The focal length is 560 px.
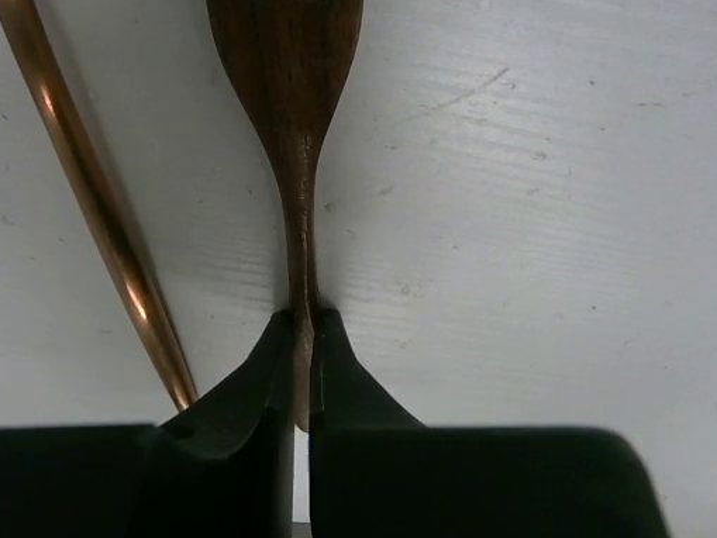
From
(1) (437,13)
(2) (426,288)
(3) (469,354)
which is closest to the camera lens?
(1) (437,13)

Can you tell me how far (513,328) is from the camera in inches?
6.12

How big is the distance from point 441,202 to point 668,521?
0.224 m

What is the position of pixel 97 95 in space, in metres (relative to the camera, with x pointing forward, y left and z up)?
(0.100, 0.049, 0.033)

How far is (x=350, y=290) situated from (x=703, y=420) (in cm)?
14.1

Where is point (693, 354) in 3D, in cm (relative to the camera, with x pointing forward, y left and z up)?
(16.9, -9.9, -2.5)

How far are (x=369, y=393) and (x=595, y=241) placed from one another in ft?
0.246

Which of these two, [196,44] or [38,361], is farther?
[38,361]

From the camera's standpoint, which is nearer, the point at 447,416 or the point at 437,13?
the point at 437,13

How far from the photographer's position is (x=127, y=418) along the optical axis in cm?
17.9

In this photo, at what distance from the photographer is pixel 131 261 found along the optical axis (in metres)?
0.125

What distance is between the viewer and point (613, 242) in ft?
0.442

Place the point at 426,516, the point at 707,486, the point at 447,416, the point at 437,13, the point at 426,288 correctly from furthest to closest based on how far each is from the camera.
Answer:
1. the point at 707,486
2. the point at 447,416
3. the point at 426,288
4. the point at 437,13
5. the point at 426,516

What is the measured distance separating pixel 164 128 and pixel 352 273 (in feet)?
0.183

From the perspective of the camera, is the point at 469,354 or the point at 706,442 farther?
the point at 706,442

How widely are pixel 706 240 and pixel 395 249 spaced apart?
7.5cm

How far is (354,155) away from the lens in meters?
0.113

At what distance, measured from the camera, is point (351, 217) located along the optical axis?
0.409 ft

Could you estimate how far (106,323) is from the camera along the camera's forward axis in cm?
14.5

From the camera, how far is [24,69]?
0.301 feet

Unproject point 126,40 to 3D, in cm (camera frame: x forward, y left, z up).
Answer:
(9.4, 4.1, 4.0)

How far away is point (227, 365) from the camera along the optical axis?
16.1 centimetres
